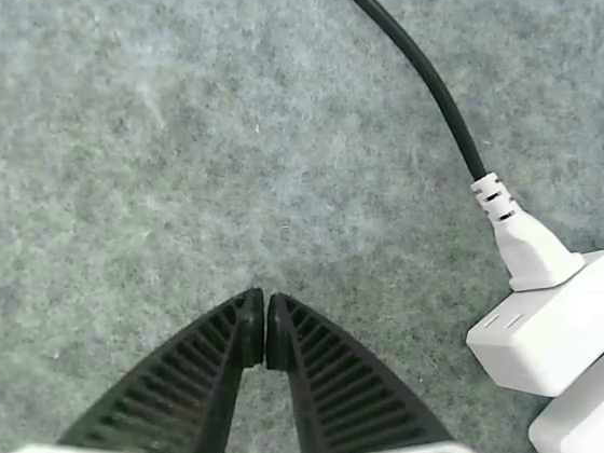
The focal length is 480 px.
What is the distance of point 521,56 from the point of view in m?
0.18

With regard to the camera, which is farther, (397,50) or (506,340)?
(397,50)

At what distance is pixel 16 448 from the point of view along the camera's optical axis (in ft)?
0.44

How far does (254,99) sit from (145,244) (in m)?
0.06

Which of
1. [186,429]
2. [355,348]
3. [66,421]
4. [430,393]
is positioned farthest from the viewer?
[430,393]

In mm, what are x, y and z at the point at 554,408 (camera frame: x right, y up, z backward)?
(83, -60, -160)

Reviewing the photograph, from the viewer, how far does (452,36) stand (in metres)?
0.17

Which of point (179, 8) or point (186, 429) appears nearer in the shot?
point (186, 429)

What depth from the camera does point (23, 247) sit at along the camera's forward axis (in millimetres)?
140

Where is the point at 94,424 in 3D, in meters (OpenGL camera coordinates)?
(-0.034, -0.033, -0.081)

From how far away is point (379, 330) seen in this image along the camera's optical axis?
0.16 m

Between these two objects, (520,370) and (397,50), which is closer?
(520,370)

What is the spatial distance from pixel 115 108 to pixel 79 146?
0.052 feet

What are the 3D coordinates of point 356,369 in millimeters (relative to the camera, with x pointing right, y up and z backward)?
(11, -29, -97)

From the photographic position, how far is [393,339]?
0.16m

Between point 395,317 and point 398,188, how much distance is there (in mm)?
43

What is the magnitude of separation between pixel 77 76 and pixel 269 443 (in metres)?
0.12

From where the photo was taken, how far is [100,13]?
0.15m

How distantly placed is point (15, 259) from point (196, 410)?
86 millimetres

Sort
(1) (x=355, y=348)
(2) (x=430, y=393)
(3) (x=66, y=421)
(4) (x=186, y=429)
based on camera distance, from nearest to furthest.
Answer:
(4) (x=186, y=429) → (1) (x=355, y=348) → (3) (x=66, y=421) → (2) (x=430, y=393)

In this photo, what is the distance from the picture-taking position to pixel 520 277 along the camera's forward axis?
159 mm

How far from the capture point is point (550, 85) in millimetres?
181

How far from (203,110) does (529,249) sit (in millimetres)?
111
